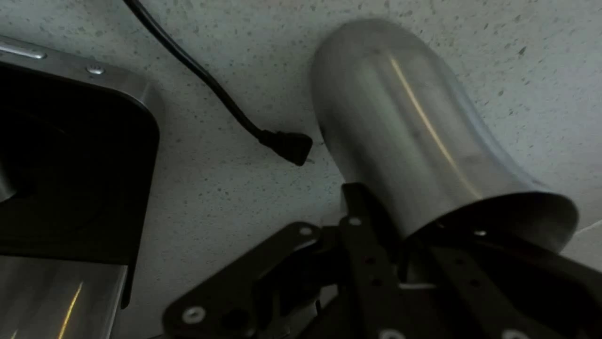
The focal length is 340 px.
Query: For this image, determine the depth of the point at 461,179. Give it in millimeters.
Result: approximately 128 mm
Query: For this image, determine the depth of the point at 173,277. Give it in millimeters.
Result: approximately 391 mm
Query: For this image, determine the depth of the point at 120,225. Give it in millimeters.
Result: approximately 270 mm
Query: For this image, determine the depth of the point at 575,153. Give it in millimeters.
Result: approximately 355 mm
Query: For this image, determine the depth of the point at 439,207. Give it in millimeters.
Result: approximately 126 mm
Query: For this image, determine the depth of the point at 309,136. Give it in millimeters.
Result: approximately 287 mm
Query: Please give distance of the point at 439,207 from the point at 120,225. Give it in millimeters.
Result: approximately 242 mm
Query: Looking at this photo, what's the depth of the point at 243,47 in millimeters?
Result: approximately 229 mm
